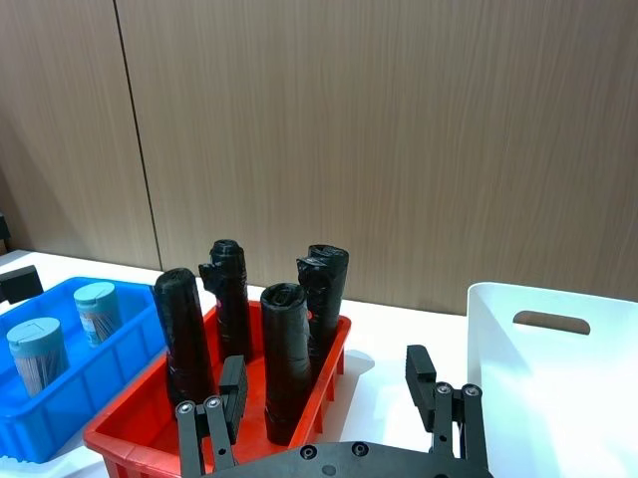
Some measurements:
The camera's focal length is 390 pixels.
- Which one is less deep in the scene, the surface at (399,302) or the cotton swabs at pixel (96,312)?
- The cotton swabs at pixel (96,312)
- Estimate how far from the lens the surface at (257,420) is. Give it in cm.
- About 41.4cm
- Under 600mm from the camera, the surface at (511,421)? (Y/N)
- Y
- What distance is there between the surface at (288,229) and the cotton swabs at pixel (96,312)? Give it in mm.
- About 295mm
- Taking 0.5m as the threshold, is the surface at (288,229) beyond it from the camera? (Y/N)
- Y
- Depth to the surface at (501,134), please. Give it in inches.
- About 19.5in
